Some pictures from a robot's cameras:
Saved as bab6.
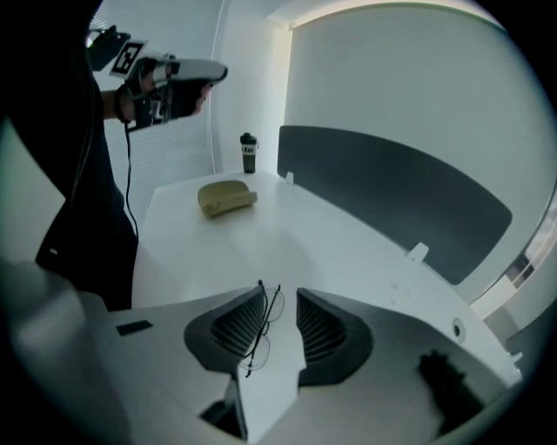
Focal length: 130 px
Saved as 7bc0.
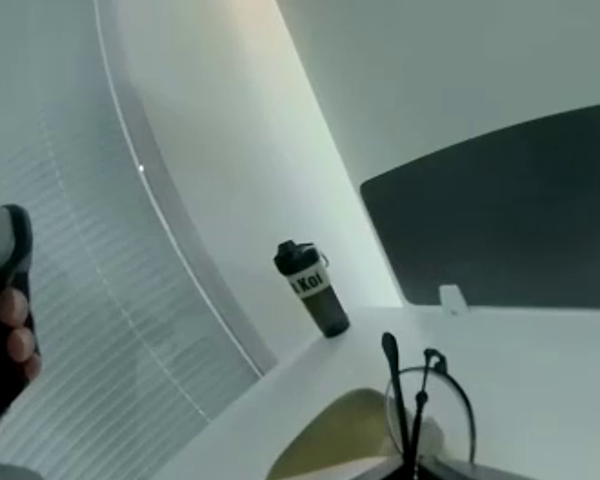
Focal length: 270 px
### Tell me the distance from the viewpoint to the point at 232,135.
66.0 centimetres

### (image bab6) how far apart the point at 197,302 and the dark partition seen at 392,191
42.1 centimetres

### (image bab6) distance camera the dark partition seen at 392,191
27.4 centimetres

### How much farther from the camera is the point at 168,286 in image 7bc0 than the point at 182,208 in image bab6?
19.1 centimetres

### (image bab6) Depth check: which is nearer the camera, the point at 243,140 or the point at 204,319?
The point at 204,319

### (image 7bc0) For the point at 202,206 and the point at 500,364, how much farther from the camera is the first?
38.4 centimetres

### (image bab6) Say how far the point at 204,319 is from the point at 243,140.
73.0 centimetres

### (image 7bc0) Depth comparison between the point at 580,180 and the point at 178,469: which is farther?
The point at 178,469

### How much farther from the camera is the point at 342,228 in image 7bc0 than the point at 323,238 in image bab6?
40.7 centimetres

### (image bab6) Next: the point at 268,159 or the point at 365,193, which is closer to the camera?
The point at 365,193

